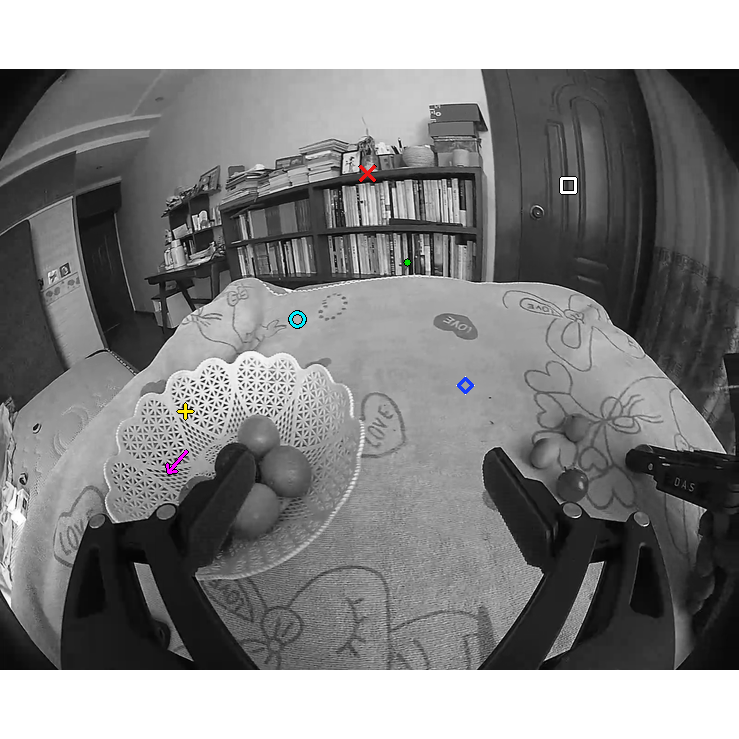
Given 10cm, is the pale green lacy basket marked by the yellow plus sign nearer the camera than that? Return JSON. {"result": false}
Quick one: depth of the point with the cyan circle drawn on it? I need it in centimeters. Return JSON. {"result_cm": 45.6}
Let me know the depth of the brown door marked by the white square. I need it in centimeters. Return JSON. {"result_cm": 82.7}
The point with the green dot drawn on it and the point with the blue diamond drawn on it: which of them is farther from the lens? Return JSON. {"result": "point with the green dot drawn on it"}
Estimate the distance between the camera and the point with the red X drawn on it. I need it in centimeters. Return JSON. {"result_cm": 106.2}
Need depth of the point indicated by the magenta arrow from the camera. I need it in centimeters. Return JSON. {"result_cm": 19.7}
